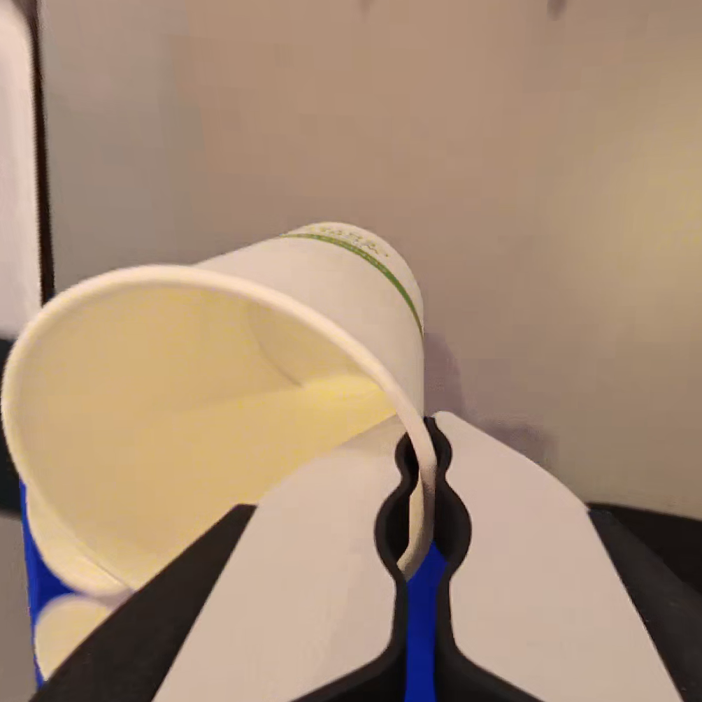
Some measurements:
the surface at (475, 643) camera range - 6.5 centimetres
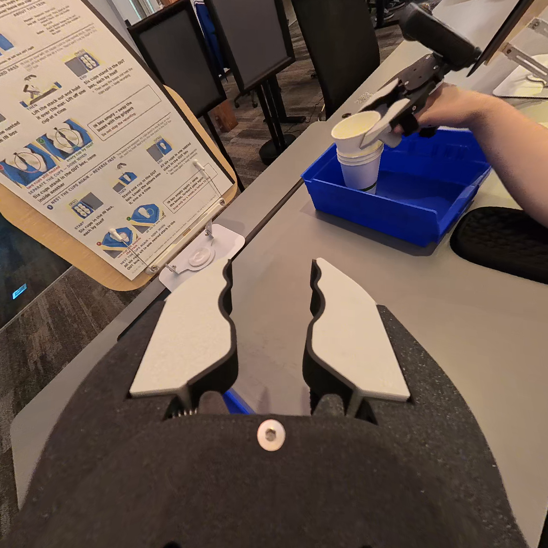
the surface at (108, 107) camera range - 37.2 centimetres
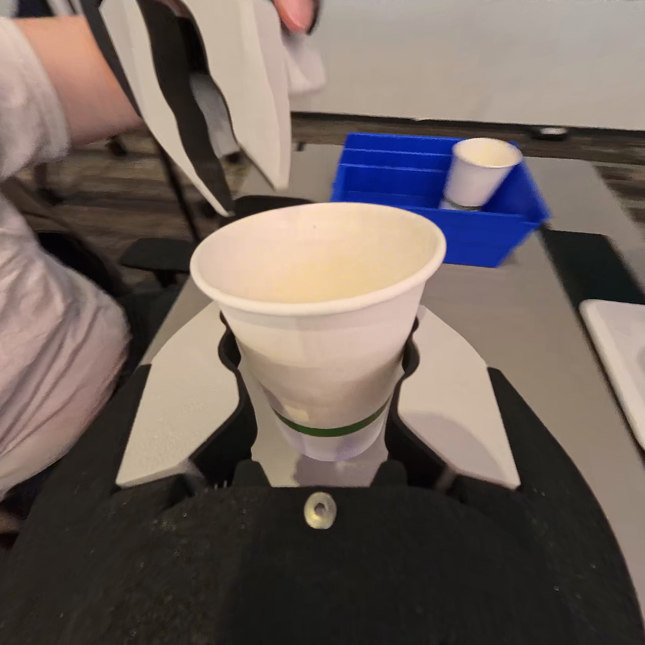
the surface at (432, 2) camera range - 187.3 centimetres
